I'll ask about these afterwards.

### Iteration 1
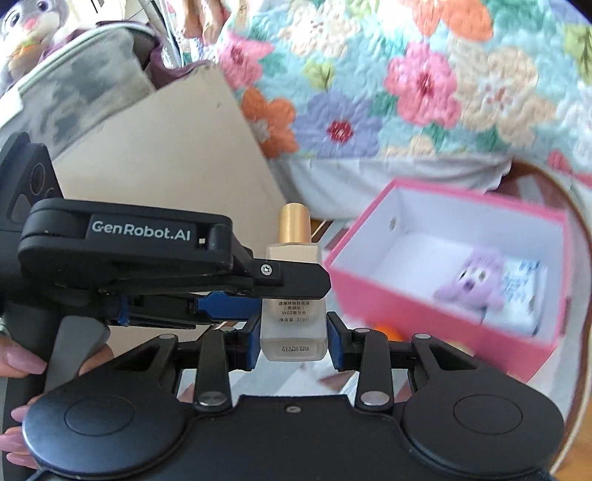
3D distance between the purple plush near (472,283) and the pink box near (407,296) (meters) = 0.132

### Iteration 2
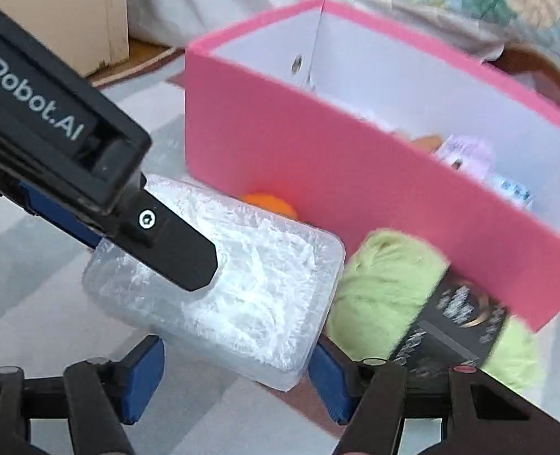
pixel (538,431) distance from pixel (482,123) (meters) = 0.431
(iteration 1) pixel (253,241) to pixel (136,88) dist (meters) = 0.350
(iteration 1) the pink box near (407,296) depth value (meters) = 0.255
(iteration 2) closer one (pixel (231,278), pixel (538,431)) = pixel (538,431)
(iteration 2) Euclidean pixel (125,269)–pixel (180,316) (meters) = 0.025
